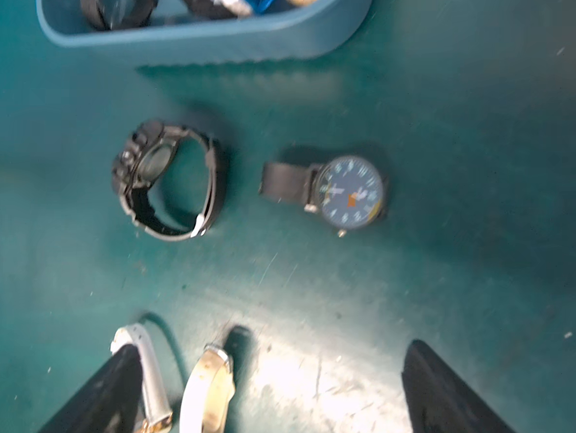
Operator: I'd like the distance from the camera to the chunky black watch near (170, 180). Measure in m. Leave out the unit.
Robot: 0.26
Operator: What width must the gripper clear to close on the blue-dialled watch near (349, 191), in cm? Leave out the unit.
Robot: 3
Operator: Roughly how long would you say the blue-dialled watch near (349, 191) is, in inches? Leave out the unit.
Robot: 3
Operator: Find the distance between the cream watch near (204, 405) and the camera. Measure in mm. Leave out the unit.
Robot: 186
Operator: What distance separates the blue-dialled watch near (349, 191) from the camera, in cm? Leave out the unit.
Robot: 19
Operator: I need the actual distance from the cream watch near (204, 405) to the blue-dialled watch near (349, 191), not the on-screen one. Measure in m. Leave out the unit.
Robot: 0.14
